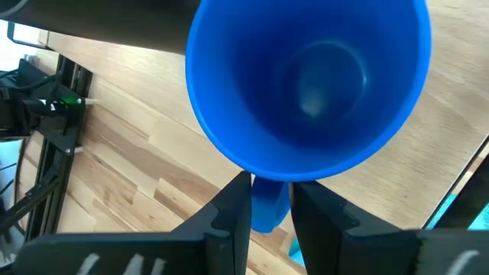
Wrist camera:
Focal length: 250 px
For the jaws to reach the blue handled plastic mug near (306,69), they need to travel 2.2 centimeters to the right, 4.3 centimeters up and 4.6 centimeters forward.
